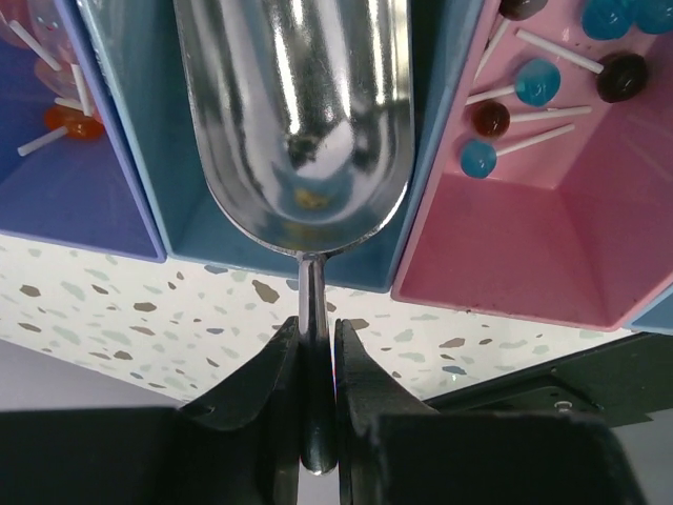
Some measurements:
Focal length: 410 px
Estimate the true distance between point (x=378, y=117) and point (x=541, y=237).
A. 87 mm
B. 174 mm
A
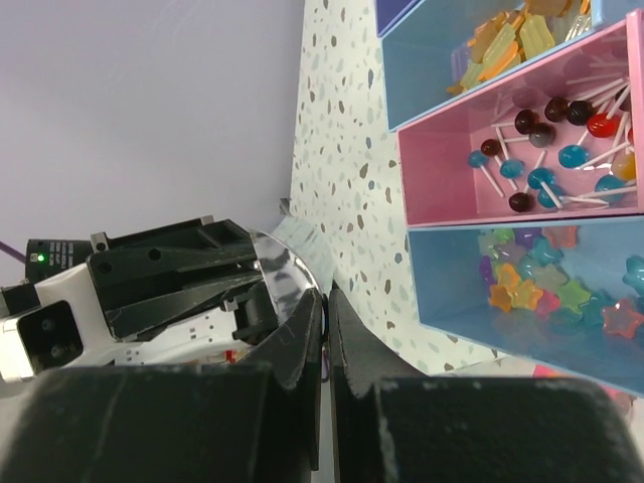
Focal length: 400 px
Estimate the true distance between point (x=331, y=112) and point (x=95, y=321).
A. 809 mm
B. 423 mm
C. 221 mm
D. 1547 mm
B
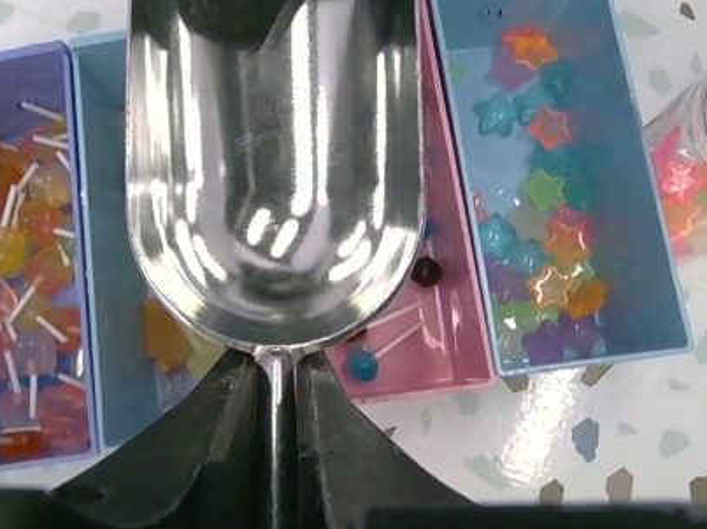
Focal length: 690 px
Estimate the true distance between point (x=11, y=258) and point (x=258, y=128).
A. 739 mm
B. 123 mm
C. 224 mm
D. 407 mm
C
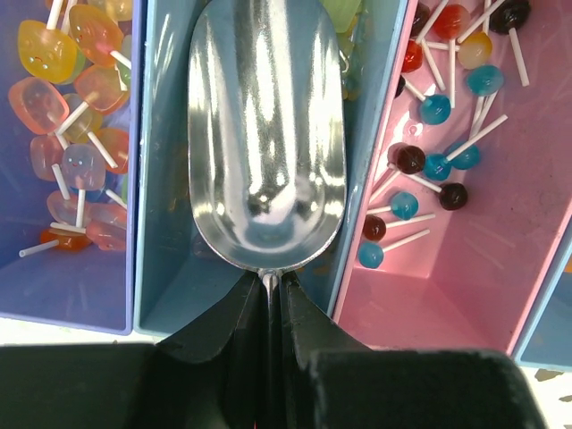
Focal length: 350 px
Estimate the true distance between point (x=94, y=28) and point (x=320, y=103).
A. 18 mm
B. 32 mm
C. 57 mm
D. 101 mm
D
